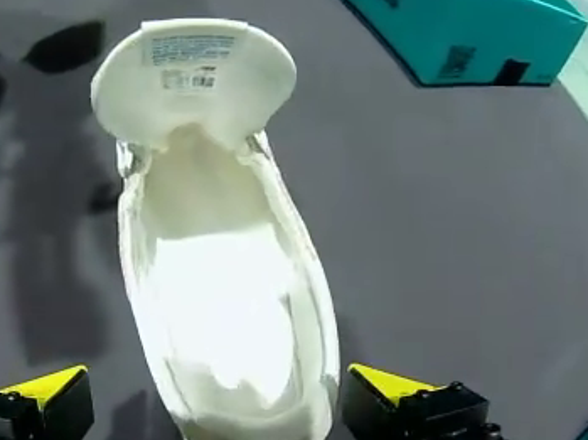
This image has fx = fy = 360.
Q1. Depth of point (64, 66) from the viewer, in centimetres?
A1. 32.8 centimetres

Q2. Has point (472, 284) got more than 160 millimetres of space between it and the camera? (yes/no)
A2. yes

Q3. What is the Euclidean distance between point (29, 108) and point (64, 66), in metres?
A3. 0.071 metres

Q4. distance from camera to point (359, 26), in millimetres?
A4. 408 millimetres

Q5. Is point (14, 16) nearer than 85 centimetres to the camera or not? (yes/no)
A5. yes

